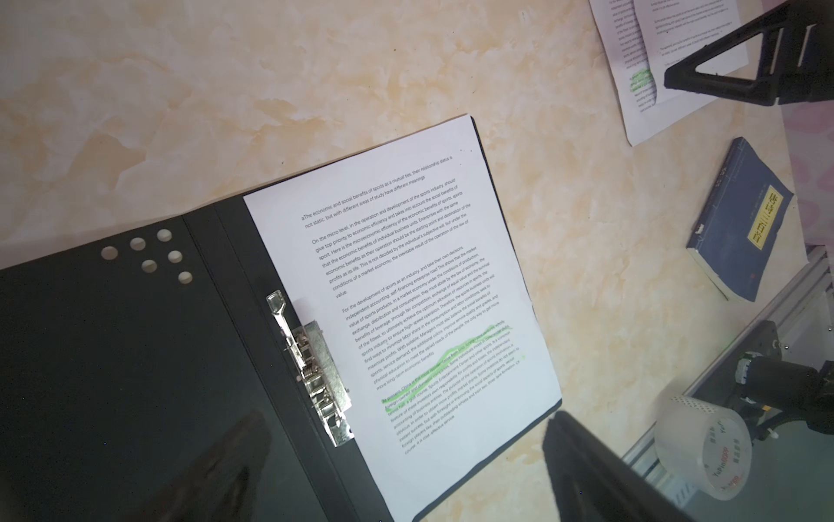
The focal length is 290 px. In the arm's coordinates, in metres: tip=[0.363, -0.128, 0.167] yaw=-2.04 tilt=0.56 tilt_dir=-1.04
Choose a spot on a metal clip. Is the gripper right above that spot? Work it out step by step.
Metal clip: at (308, 349)
Where the gripper would land: (341, 327)
Gap right in the image ~ -0.027 m
Gap up in the image ~ -0.014 m
Image right, in the arm's axes = (cos(yaw), sin(yaw)) = (cos(-2.04), sin(-2.04)) = (-0.452, -0.892)
Image up, in the arm's axes = (-sin(yaw), cos(yaw)) = (0.892, -0.452)
Move = gap right * image right + gap up * image up = -0.027 * (-0.452, -0.892) + (-0.014) * (0.892, -0.452) = (0.000, 0.030) m
Goal = tip + move = (0.363, -0.128) + (0.000, 0.030) = (0.363, -0.098) m
Length of the move = sqrt(0.000**2 + 0.030**2) = 0.030 m
Lined up (within 0.02 m)? 0.030 >= 0.02, so no
